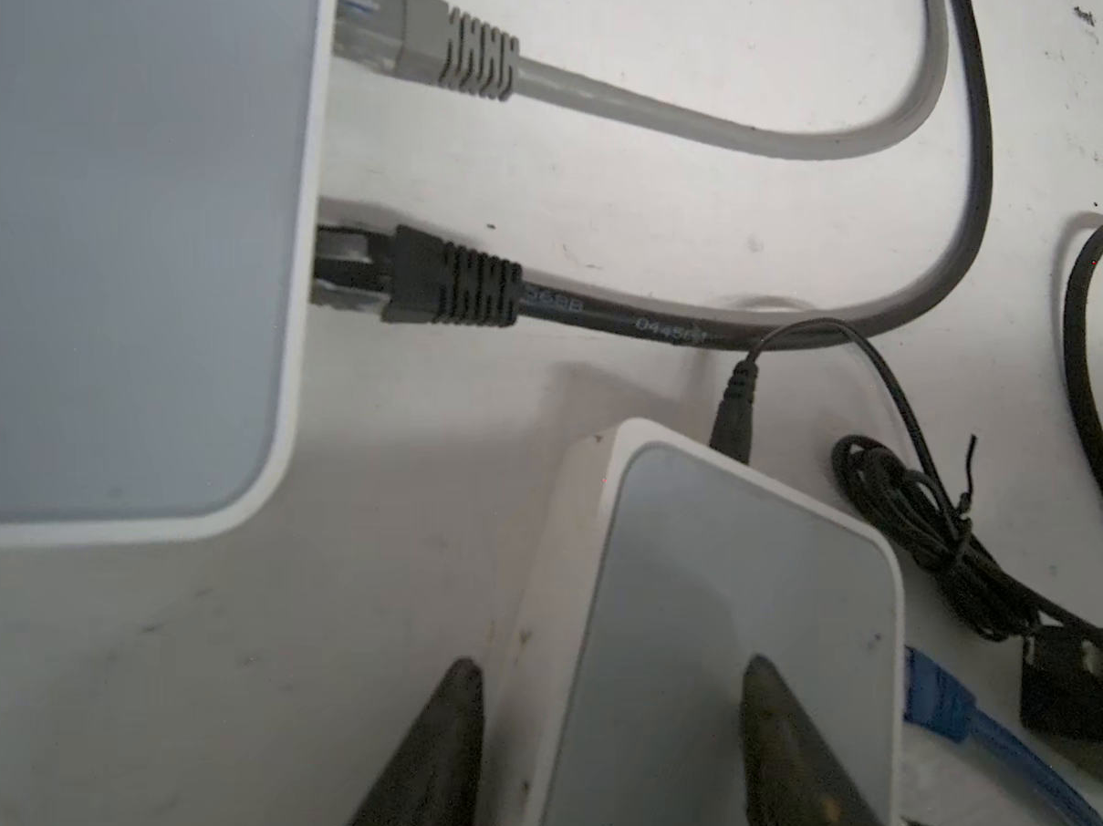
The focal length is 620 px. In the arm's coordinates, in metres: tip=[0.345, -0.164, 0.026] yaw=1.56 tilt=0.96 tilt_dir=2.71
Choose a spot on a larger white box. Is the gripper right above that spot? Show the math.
Larger white box: at (22, 161)
Where the gripper would land: (604, 690)
Offset right in the picture ≈ -0.082 m
Offset up in the picture ≈ 0.056 m
Picture right, in the arm's axes = (cos(yaw), sin(yaw)) = (cos(1.56), sin(1.56)) = (0.011, 1.000)
Picture up, in the arm's axes = (-sin(yaw), cos(yaw)) = (-1.000, 0.011)
Move = offset right × picture right + offset up × picture up = -0.082 × (0.011, 1.000) + 0.056 × (-1.000, 0.011) = (-0.057, -0.081) m
Target = tip + move = (0.345, -0.164) + (-0.057, -0.081) = (0.288, -0.245) m
Distance to move = √((-0.057)² + (-0.081)²) = 0.099 m
Lined up (within 0.02 m)? 0.099 ≥ 0.02, so no
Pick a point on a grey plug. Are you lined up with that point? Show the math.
Grey plug: at (439, 44)
Where the gripper would land: (604, 690)
Offset right in the picture ≈ -0.036 m
Offset up in the picture ≈ 0.099 m
Picture right, in the arm's axes = (cos(yaw), sin(yaw)) = (cos(1.56), sin(1.56)) = (0.011, 1.000)
Picture up, in the arm's axes = (-sin(yaw), cos(yaw)) = (-1.000, 0.011)
Move = offset right × picture right + offset up × picture up = -0.036 × (0.011, 1.000) + 0.099 × (-1.000, 0.011) = (-0.099, -0.035) m
Target = tip + move = (0.345, -0.164) + (-0.099, -0.035) = (0.246, -0.199) m
Distance to move = √((-0.099)² + (-0.035)²) = 0.105 m
Lined up (within 0.02 m)? 0.105 ≥ 0.02, so no
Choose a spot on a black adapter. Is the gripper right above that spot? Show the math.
Black adapter: at (1093, 690)
Where the gripper would land: (604, 690)
Offset right in the picture ≈ 0.131 m
Offset up in the picture ≈ -0.009 m
Picture right, in the arm's axes = (cos(yaw), sin(yaw)) = (cos(1.56), sin(1.56)) = (0.011, 1.000)
Picture up, in the arm's axes = (-sin(yaw), cos(yaw)) = (-1.000, 0.011)
Move = offset right × picture right + offset up × picture up = 0.131 × (0.011, 1.000) + (-0.009) × (-1.000, 0.011) = (0.010, 0.131) m
Target = tip + move = (0.345, -0.164) + (0.010, 0.131) = (0.355, -0.033) m
Distance to move = √(0.010² + 0.131²) = 0.131 m
Lined up (within 0.02 m)? 0.131 ≥ 0.02, so no
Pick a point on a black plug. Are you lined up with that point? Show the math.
Black plug: at (444, 273)
Where the gripper would land: (604, 690)
Offset right in the picture ≈ -0.031 m
Offset up in the picture ≈ 0.058 m
Picture right, in the arm's axes = (cos(yaw), sin(yaw)) = (cos(1.56), sin(1.56)) = (0.011, 1.000)
Picture up, in the arm's axes = (-sin(yaw), cos(yaw)) = (-1.000, 0.011)
Move = offset right × picture right + offset up × picture up = -0.031 × (0.011, 1.000) + 0.058 × (-1.000, 0.011) = (-0.058, -0.030) m
Target = tip + move = (0.345, -0.164) + (-0.058, -0.030) = (0.287, -0.194) m
Distance to move = √((-0.058)² + (-0.030)²) = 0.065 m
Lined up (within 0.02 m)? 0.065 ≥ 0.02, so no
